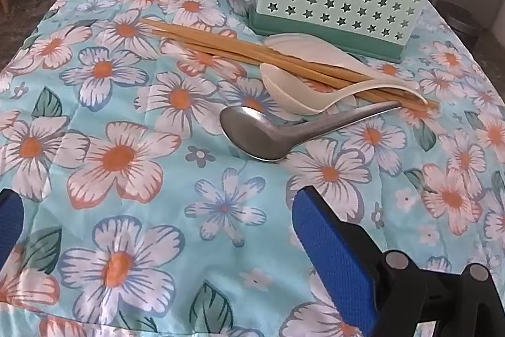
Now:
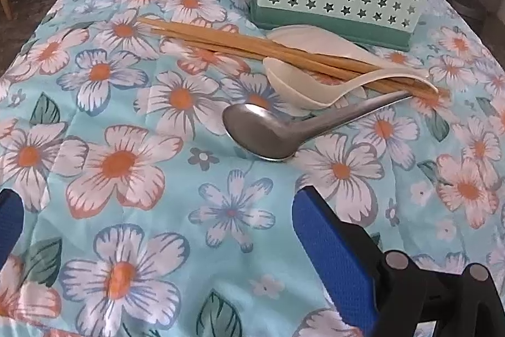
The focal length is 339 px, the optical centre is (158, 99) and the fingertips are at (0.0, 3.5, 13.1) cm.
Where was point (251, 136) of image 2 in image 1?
[246, 137]
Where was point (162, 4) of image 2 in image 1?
[164, 6]
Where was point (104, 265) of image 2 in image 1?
[102, 254]
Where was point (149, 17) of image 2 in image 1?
[151, 19]
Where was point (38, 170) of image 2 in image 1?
[40, 161]
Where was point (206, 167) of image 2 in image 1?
[203, 165]
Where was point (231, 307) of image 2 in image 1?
[223, 297]
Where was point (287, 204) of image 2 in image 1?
[280, 203]
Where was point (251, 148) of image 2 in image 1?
[245, 148]
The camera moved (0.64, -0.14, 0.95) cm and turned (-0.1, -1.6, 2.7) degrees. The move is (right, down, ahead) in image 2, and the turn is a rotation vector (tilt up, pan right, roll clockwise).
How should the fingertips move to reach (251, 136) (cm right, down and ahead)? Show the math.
In image 1: (246, 137)
Lens distortion: small
Corrected for the turn = (246, 137) rotated by (0.1, 1.6, -2.7) degrees = (258, 132)
Parallax in x = 258 - 251 = 7 px, too small to triangulate
Depth: about 19.9 cm
Right of the camera: about 5.6 cm
Down from the camera: about 2.3 cm
From the fingertips = (right, down, depth) - fingertips = (5.6, 2.3, 19.9) - (0.0, 3.5, 13.1) = (5.6, -1.2, 6.8) cm
Would closing now pinch that exact spot? no
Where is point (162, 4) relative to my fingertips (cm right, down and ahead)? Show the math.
In image 1: (164, 6)
Lens distortion: small
Corrected for the turn = (164, 6) rotated by (0.1, 1.6, -2.7) degrees = (169, 5)
Parallax in x = 169 - 162 = 7 px, too small to triangulate
Depth: about 31.8 cm
Right of the camera: about 0.4 cm
Down from the camera: about -9.1 cm
From the fingertips = (right, down, depth) - fingertips = (0.4, -9.1, 31.8) - (0.0, 3.5, 13.1) = (0.4, -12.6, 18.7) cm
Would closing now pinch that exact spot? no
